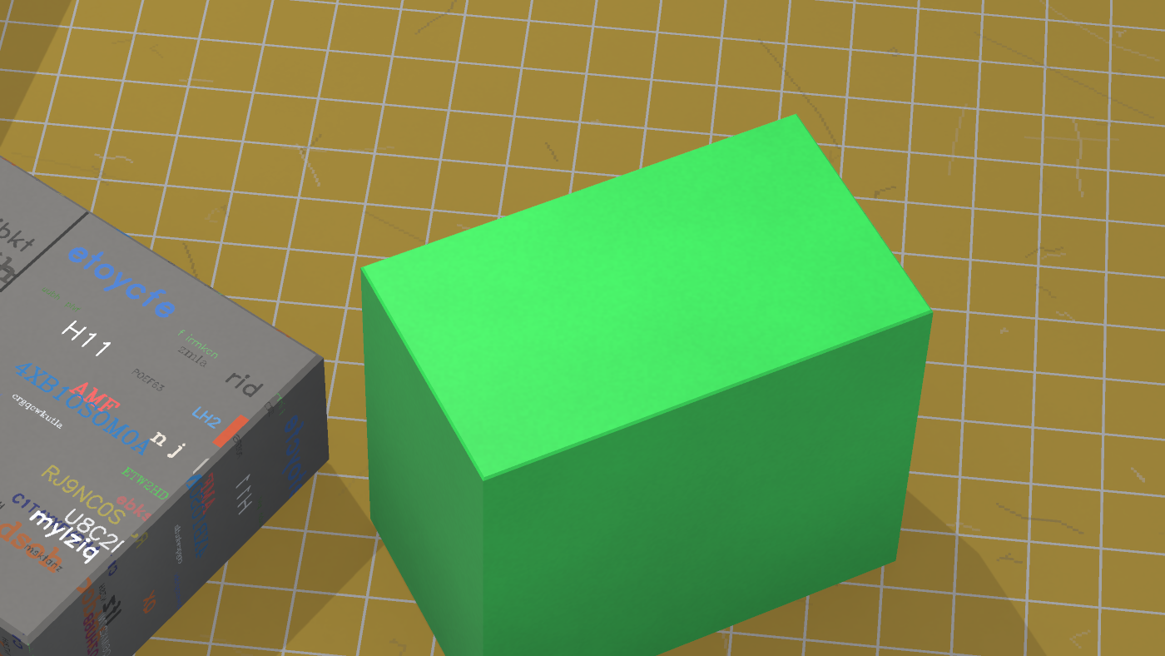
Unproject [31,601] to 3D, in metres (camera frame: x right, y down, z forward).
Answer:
(-0.078, 0.039, 0.529)

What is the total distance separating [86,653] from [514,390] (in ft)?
0.262

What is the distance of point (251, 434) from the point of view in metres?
0.551

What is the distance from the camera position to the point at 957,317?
0.600m

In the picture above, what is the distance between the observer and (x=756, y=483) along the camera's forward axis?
535 mm

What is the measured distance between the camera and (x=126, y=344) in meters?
0.559

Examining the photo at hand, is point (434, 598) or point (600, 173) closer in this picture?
point (434, 598)

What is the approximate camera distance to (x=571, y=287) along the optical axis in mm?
523

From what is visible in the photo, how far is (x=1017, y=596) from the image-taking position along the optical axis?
0.566 metres

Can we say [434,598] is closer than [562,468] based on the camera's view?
No

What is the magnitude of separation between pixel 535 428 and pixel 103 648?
0.081 metres

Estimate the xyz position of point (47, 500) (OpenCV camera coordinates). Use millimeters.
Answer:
(-78, 25, 540)

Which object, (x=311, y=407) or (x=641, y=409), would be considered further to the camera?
(x=311, y=407)

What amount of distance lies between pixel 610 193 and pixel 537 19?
11.1 centimetres

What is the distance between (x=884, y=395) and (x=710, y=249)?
33 mm

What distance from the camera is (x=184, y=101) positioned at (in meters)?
0.626

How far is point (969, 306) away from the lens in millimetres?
602
